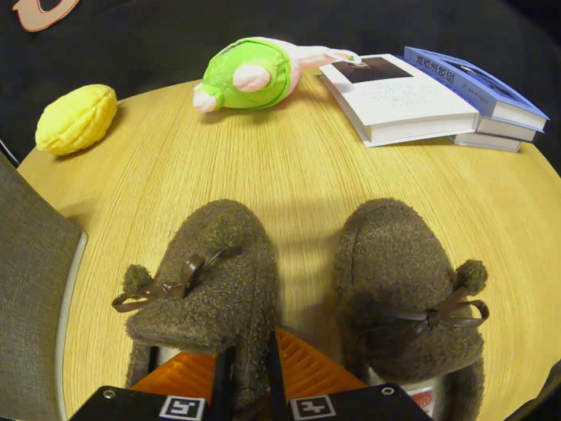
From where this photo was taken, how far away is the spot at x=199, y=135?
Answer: around 336 millimetres
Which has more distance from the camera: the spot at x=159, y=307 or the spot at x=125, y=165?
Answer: the spot at x=125, y=165
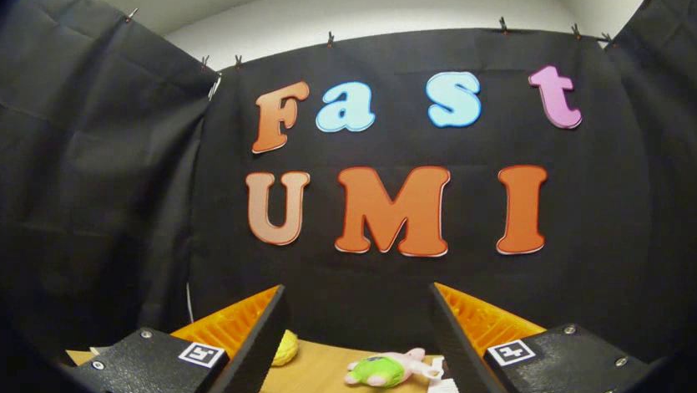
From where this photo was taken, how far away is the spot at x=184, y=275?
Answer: around 1013 millimetres
